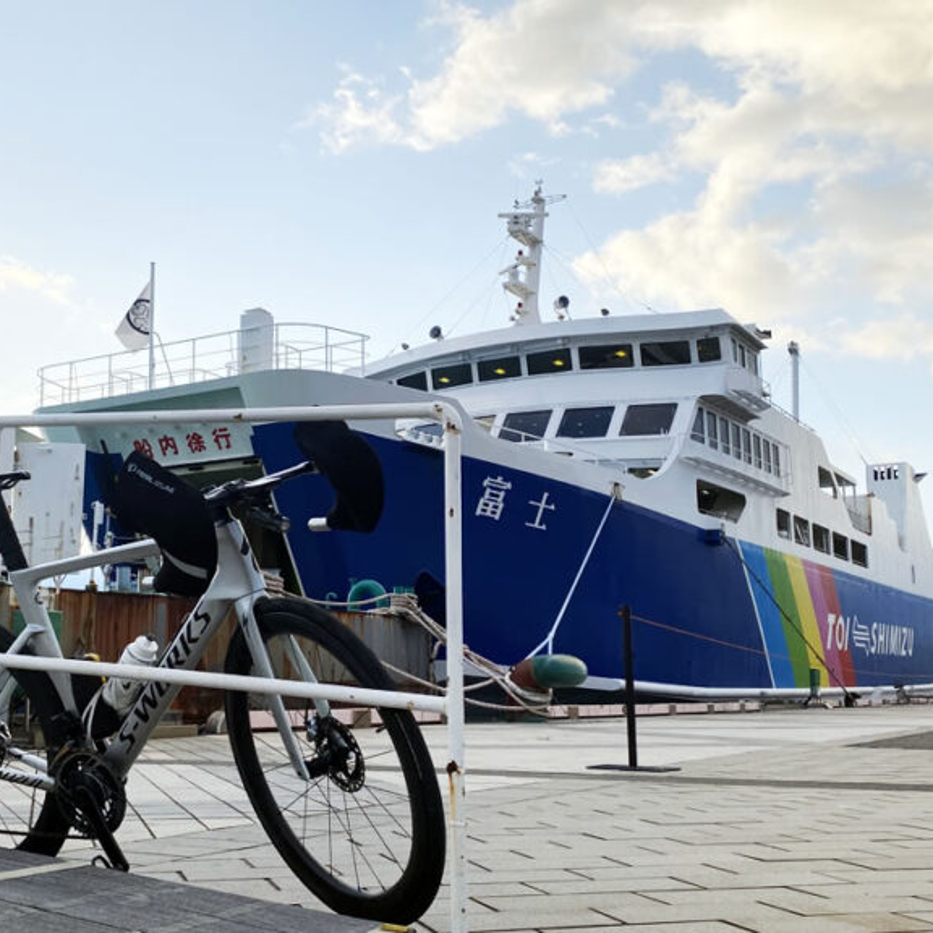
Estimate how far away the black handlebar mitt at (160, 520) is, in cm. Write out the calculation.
Edge pixels: (128, 454), (205, 592)
True span ~ 39.3 cm
Span in the image = sqrt((205 - 128)**2 + (592 - 454)**2) = 158 px
Focal length ~ 1080 px
Depth = focal length * true span / span in the image = 1080 * 39.3 / 158 = 268.6 cm
